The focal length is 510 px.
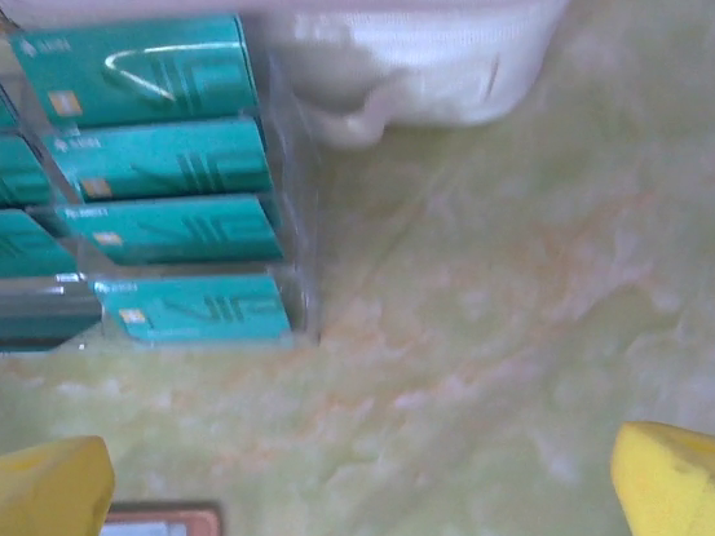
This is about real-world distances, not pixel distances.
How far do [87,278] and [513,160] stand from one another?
0.712 ft

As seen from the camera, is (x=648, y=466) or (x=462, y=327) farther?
(x=462, y=327)

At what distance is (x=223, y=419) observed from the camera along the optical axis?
25.4cm

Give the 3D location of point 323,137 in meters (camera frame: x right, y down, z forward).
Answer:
(-0.016, -0.061, 0.234)

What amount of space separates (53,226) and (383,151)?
16.4 cm

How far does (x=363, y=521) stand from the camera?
238mm

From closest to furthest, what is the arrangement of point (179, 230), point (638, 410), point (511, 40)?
1. point (511, 40)
2. point (179, 230)
3. point (638, 410)

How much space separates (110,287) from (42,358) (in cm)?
8.5

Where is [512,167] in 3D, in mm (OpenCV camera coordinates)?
(82, -53, 265)

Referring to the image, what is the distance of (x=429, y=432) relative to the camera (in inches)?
9.59

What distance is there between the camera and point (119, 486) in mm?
252

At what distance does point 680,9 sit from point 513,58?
143mm

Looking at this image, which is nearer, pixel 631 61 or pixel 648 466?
pixel 648 466

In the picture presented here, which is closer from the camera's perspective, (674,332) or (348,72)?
(348,72)

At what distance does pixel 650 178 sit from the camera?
25.8 cm

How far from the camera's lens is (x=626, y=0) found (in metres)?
0.279

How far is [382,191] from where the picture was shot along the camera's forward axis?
10.61 inches

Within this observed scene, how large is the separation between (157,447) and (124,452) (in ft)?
0.057

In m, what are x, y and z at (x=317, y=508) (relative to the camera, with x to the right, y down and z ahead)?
(-0.019, 0.115, 0.241)

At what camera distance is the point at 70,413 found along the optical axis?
262 millimetres

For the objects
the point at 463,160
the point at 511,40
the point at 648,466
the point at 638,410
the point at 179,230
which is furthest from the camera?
the point at 463,160

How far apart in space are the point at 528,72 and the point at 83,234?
0.214 meters

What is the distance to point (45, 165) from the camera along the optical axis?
0.663ft
